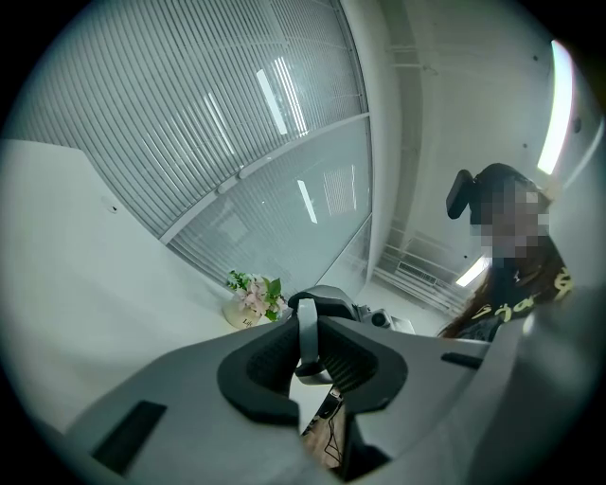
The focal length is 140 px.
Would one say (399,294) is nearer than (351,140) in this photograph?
No

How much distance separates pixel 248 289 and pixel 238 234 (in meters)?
0.297

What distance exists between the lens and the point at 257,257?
2.318ft

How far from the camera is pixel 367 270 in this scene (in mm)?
2675

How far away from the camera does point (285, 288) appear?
976 mm

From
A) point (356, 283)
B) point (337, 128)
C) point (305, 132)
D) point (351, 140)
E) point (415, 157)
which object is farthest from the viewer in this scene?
point (356, 283)

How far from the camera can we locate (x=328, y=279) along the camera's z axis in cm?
142.4

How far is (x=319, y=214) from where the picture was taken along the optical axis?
93.9 cm

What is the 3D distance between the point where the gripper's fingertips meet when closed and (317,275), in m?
1.151

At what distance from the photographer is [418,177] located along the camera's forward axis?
1.697 meters

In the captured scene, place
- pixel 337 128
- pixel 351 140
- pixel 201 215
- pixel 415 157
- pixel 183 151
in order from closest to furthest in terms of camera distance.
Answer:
1. pixel 183 151
2. pixel 201 215
3. pixel 337 128
4. pixel 351 140
5. pixel 415 157

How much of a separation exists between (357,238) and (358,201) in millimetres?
478

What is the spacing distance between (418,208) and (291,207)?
244.1 centimetres

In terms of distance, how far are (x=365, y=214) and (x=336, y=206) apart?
66.1cm

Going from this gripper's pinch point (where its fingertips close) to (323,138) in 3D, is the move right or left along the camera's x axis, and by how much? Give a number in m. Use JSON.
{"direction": "right", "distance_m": 0.099}

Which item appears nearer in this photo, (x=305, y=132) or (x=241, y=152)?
(x=241, y=152)

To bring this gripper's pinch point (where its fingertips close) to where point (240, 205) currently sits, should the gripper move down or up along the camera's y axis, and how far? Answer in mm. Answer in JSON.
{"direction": "up", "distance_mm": 213}

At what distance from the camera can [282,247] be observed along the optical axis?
81.2 centimetres

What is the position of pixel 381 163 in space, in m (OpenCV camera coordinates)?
(0.804, -0.849, 1.282)

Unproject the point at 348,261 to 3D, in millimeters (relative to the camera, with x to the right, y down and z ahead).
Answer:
(540, 219, 1689)

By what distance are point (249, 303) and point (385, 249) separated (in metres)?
3.534

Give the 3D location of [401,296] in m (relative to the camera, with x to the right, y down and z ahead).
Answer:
(2.320, 1.243, 2.917)

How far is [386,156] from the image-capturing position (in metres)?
1.334

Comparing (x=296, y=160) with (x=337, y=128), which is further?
(x=337, y=128)

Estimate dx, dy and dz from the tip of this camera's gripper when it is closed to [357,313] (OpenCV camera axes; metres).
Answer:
(0.064, 0.041, 0.068)

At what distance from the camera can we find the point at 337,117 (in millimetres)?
706

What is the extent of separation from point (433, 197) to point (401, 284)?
1933mm
